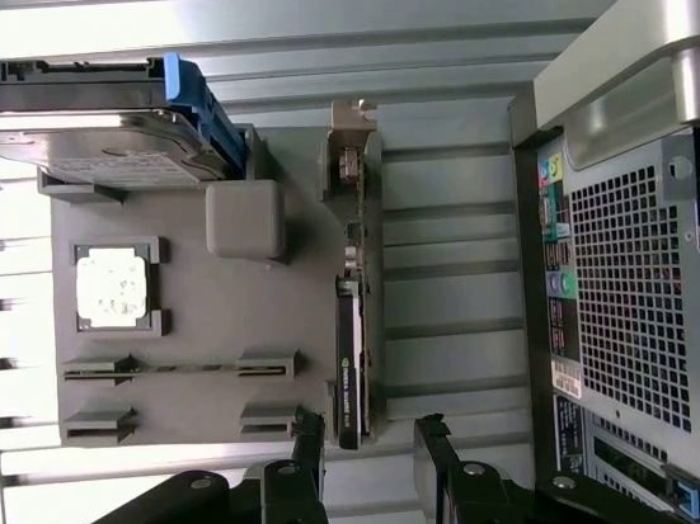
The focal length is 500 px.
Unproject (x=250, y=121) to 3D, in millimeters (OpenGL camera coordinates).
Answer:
(-67, 95, -338)

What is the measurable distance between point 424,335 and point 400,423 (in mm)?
62

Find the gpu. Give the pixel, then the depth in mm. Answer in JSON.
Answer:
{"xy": [351, 340], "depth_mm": 255}

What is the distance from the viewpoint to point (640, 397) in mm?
232

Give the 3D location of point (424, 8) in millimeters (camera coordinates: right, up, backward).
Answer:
(50, 171, -342)

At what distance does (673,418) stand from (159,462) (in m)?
0.303

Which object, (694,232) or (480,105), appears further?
(480,105)

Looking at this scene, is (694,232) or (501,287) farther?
(501,287)

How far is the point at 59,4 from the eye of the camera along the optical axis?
33.8 centimetres

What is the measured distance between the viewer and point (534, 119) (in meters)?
0.292

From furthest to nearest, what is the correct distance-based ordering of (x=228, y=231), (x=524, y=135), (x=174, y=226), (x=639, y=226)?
(x=174, y=226) → (x=524, y=135) → (x=639, y=226) → (x=228, y=231)

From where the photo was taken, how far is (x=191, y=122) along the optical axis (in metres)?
0.197

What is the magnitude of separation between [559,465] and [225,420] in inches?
8.72

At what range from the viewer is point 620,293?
0.241 meters

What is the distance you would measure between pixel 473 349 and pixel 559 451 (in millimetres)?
85

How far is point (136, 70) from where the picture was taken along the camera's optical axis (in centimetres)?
18.1

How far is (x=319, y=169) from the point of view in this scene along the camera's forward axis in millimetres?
301

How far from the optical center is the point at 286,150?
1.095 feet

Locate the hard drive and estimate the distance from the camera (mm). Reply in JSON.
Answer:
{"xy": [76, 131], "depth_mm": 190}
